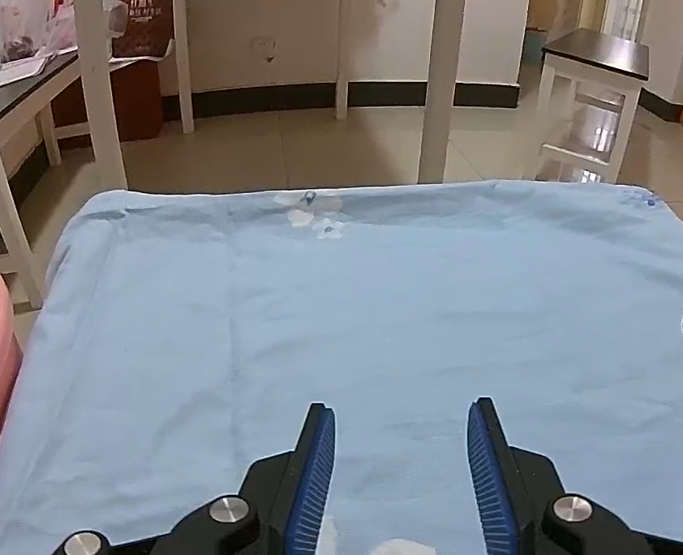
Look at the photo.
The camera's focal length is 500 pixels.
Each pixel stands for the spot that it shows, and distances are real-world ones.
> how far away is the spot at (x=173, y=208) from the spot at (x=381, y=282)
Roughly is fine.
0.17 m
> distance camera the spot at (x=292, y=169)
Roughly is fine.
1.53 m
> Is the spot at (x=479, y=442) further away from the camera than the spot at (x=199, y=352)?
no
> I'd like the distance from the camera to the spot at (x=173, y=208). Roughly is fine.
0.36 m
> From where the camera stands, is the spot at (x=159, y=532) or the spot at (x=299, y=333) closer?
the spot at (x=159, y=532)
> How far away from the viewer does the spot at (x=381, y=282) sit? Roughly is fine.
0.32 m
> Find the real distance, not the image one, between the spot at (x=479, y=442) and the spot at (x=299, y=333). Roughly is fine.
0.19 m
